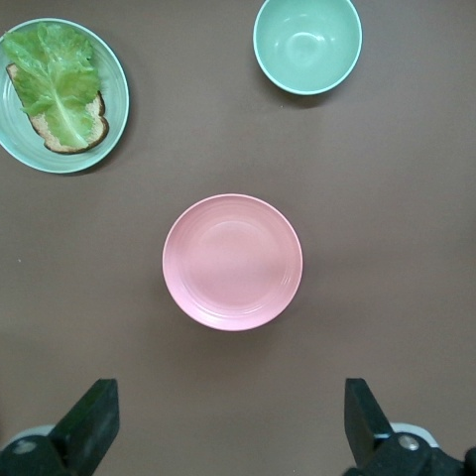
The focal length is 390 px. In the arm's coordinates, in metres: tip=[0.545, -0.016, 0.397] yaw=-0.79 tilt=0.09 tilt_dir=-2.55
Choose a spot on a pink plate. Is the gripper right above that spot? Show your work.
Pink plate: pixel (232, 255)
Spot straight below the gripper: (254, 237)
Error right in the image ≈ -0.032 m
Error up in the image ≈ -0.026 m
Image right, in the arm's axes = (cos(yaw), sin(yaw)) = (cos(-0.79), sin(-0.79)) = (0.704, -0.710)
Image up, in the arm's axes = (-sin(yaw), cos(yaw)) = (0.710, 0.704)
Move = error right × image right + error up × image up = -0.032 × (0.704, -0.710) + (-0.026) × (0.710, 0.704) = (-0.041, 0.004) m
Goal = tip + move = (0.545, -0.016) + (-0.041, 0.004) = (0.504, -0.012) m
Length of the move = √((-0.041)² + 0.004²) = 0.041 m
Lined up (within 0.02 m)? 0.041 ≥ 0.02, so no
